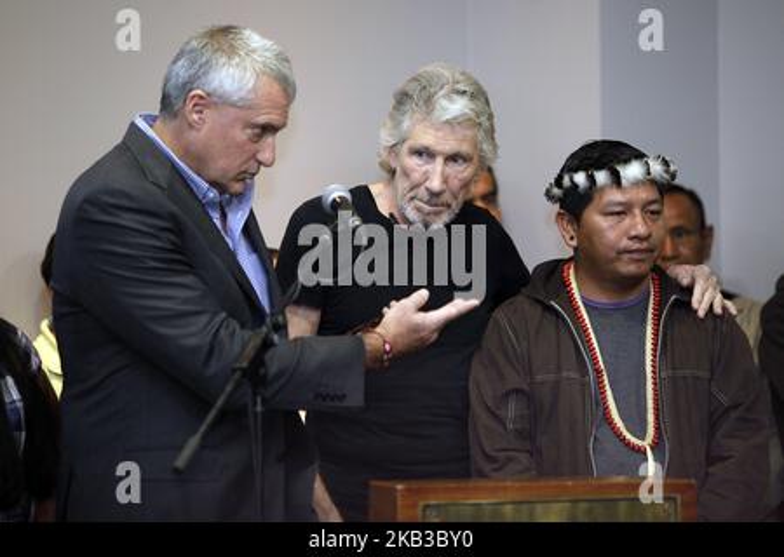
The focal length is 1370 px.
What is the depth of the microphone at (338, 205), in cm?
284.4
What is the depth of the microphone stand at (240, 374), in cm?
262.3
